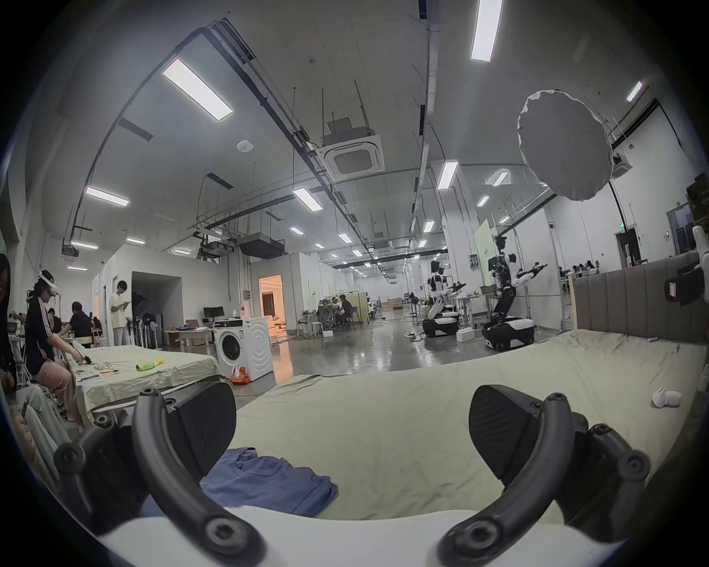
Is the white front-loading washing machine at (243,350) less than 1.5 m from the camera?
Options: No | Yes
-> No
Is the spot at pixel (192,374) less than 2 m from the camera?
Options: No | Yes
-> Yes
Is the spot at pixel (358,155) less than 7.1 m from the camera?
Options: Yes | No
-> Yes
